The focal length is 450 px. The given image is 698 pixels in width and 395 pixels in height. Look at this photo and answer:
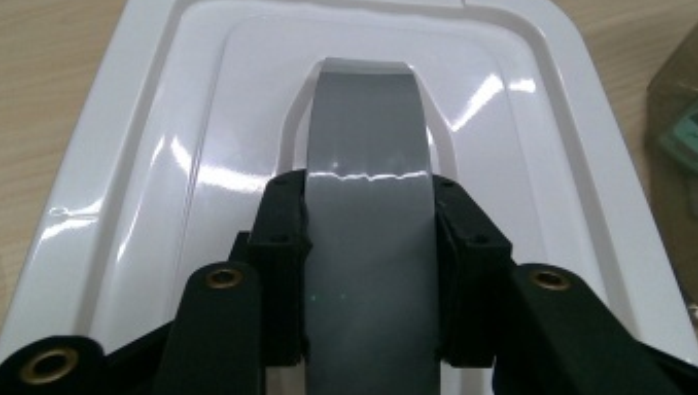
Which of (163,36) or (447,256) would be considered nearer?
(447,256)

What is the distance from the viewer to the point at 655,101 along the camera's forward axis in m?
0.34

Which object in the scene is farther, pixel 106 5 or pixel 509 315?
pixel 106 5

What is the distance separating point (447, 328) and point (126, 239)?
0.296ft

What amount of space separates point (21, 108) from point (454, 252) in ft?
1.01

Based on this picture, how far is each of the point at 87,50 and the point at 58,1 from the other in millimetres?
62

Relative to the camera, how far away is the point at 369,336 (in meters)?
0.08

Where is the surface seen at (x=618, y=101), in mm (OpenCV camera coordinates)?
(199, -71, 338)

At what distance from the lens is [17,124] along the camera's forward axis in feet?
0.87

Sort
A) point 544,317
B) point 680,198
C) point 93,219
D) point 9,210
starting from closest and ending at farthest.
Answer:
point 544,317 → point 93,219 → point 9,210 → point 680,198

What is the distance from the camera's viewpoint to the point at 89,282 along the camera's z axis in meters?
0.10

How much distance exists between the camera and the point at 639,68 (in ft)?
1.18

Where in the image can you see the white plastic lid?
(155, 177)

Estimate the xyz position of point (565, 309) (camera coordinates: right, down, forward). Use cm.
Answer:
(3.1, 1.6, 6.5)

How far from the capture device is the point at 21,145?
0.853 ft

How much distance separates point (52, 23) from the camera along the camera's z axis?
31.2 centimetres

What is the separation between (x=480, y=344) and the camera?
81mm

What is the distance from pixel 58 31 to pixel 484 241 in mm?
353
